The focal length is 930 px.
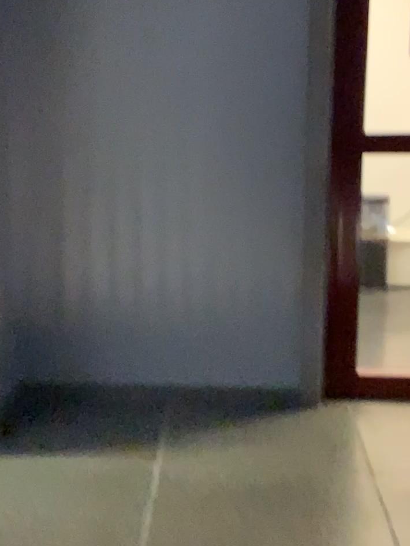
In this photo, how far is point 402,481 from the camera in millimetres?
3118

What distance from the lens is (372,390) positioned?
3938mm

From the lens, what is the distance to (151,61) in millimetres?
3621

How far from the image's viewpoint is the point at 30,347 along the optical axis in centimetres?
389

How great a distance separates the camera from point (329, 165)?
373 cm

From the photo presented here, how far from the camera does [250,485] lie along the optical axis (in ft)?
10.1

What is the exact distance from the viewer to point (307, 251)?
3.76 meters

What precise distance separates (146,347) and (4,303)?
2.07 feet

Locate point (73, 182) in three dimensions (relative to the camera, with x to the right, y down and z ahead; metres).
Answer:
(-0.53, -0.37, 3.74)

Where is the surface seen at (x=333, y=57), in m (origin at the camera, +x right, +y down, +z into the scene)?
(0.50, -0.85, 3.66)

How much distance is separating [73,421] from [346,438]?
103cm

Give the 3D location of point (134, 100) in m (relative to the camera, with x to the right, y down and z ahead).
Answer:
(-0.28, -0.69, 3.65)

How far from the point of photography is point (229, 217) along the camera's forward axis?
3.74m

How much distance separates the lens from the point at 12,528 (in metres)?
2.73
